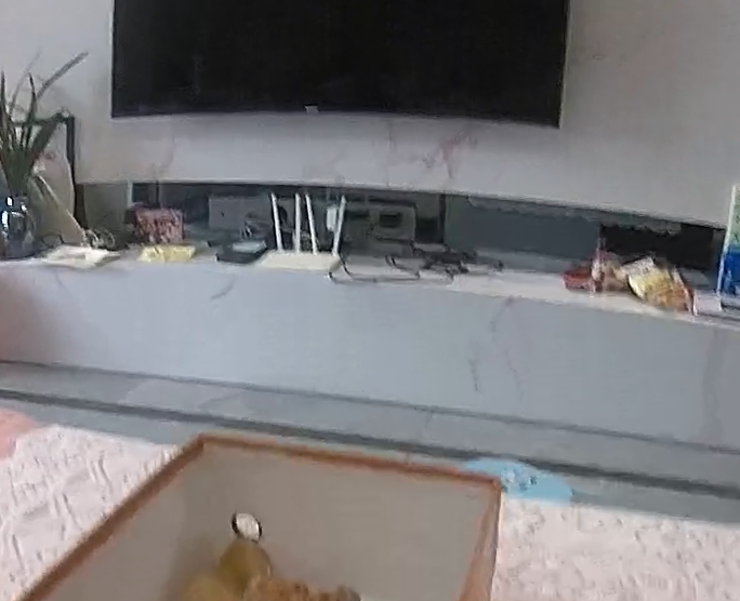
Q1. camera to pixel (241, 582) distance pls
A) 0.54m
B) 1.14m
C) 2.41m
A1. A) 0.54m

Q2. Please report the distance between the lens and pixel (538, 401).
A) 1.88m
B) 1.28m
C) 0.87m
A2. A) 1.88m

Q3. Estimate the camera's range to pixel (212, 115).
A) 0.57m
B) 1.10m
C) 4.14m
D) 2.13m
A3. D) 2.13m

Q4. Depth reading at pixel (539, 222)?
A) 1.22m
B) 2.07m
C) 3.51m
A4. B) 2.07m

